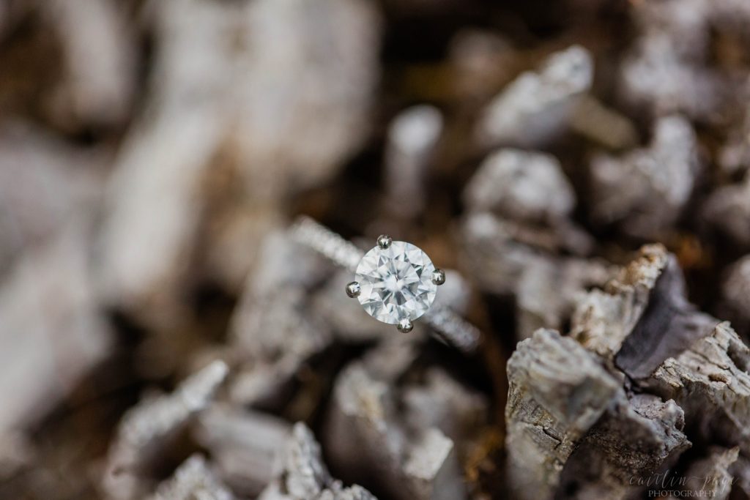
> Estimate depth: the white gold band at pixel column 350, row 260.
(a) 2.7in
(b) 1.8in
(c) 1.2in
(a)
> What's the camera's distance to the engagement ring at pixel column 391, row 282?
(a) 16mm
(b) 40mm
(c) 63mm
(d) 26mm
(c)
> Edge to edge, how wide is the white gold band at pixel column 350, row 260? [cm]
0.2cm
